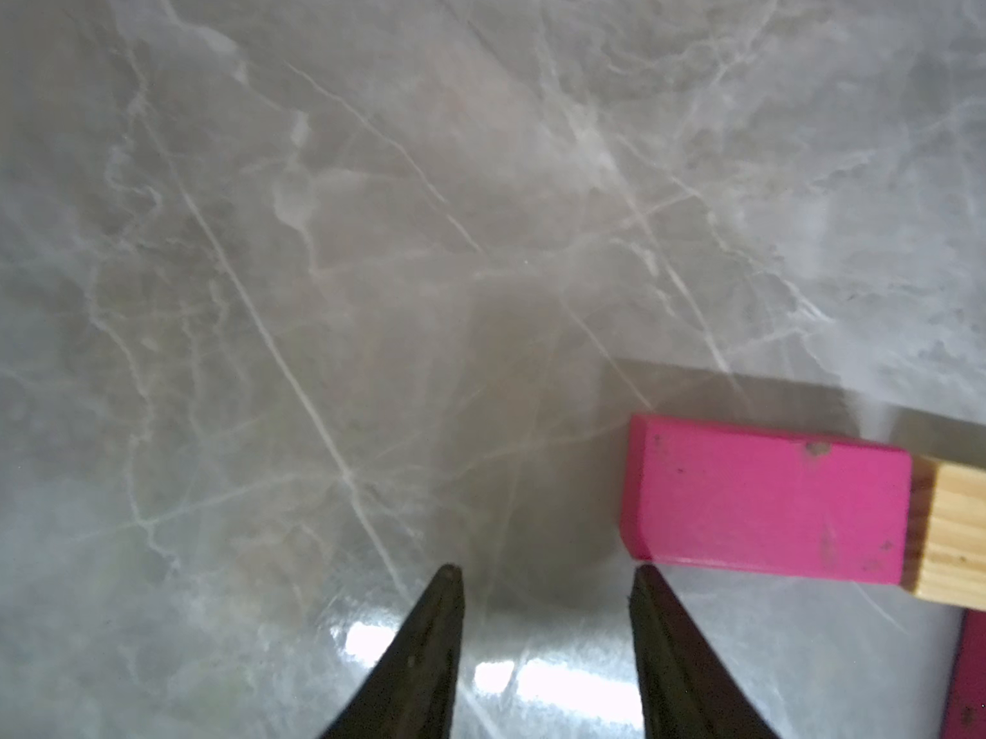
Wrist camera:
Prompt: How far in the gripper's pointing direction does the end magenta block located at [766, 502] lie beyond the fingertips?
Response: 0.8 centimetres

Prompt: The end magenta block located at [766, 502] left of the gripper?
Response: no

